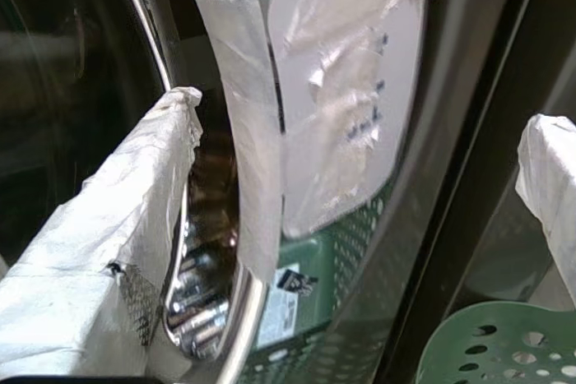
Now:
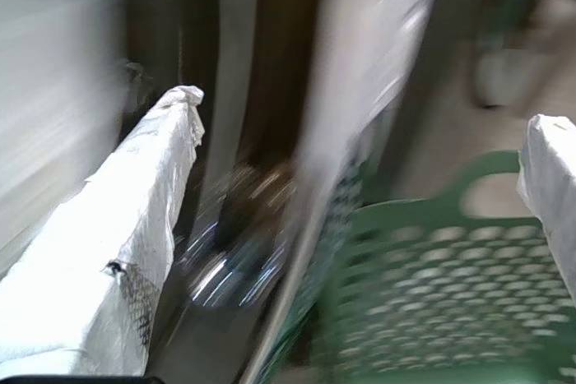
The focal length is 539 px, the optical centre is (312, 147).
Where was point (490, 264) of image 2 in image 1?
out of view
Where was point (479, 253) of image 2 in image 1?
out of view
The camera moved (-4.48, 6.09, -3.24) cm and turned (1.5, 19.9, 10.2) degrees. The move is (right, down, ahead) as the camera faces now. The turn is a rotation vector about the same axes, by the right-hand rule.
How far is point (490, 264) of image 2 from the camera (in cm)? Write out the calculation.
Same point in image 1: out of view, so can't triangulate
Depth ≈ 51.0 cm
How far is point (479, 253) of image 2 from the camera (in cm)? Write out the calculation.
Same point in image 1: out of view, so can't triangulate
Depth ≈ 49.7 cm
